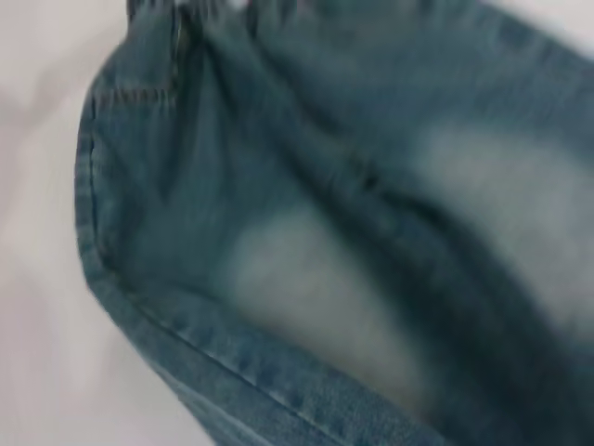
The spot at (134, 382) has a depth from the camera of 30.7 cm.
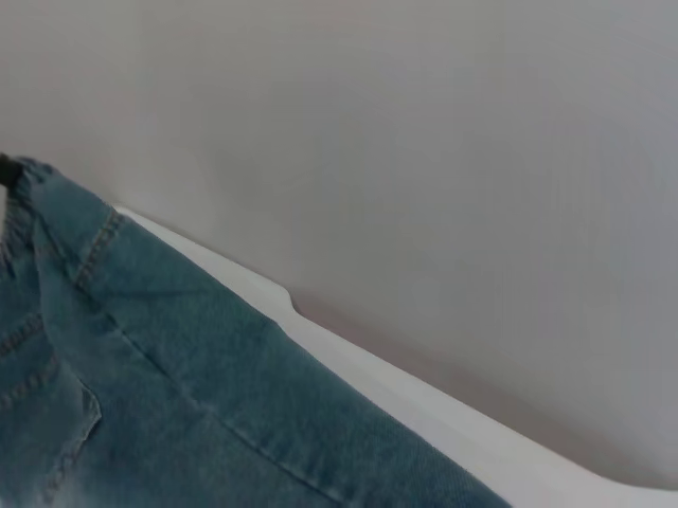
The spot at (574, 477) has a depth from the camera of 41.5 cm.
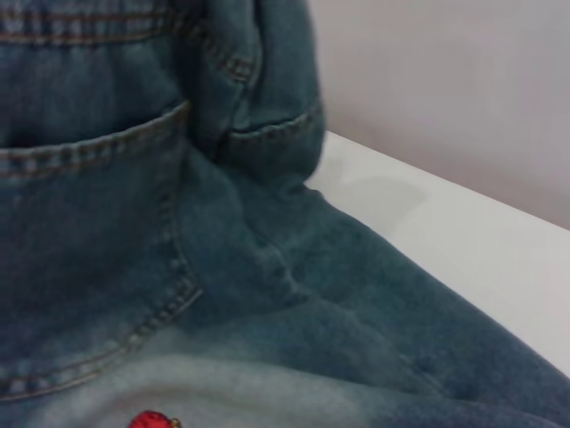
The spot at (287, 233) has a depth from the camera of 30.7 cm.
